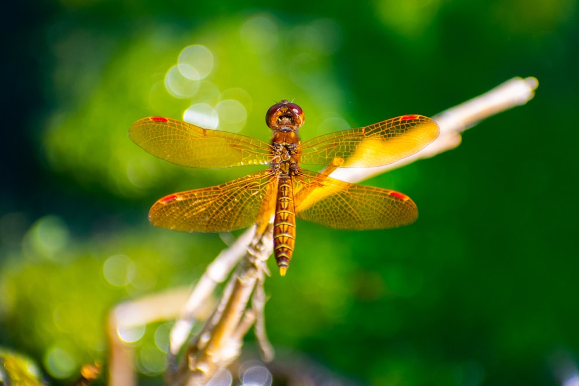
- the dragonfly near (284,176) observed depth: 9.7 cm
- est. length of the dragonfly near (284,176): 3.7 cm
